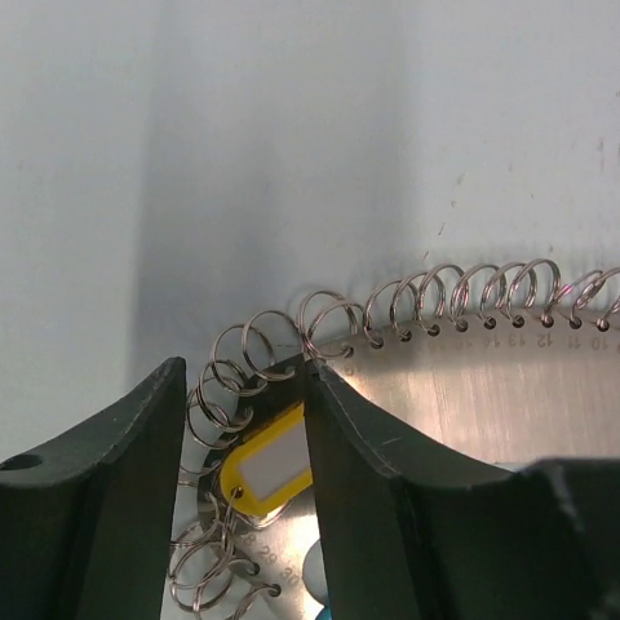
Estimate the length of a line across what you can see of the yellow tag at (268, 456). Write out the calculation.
Real size ≈ 2.2 cm
Endpoints: (253, 436), (296, 493)
Apparent size = √((296 − 253)² + (493 − 436)²) = 71 px
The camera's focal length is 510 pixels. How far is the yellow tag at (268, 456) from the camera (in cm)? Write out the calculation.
Distance from the camera = focal length × real size / apparent size = 510 × 2.2 / 71 = 15.8 cm
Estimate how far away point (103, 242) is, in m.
0.168
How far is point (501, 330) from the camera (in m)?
0.171
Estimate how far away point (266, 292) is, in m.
0.169
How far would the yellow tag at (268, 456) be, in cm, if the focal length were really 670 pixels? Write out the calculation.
Distance from the camera = focal length × real size / apparent size = 670 × 2.2 / 71 = 20.8 cm
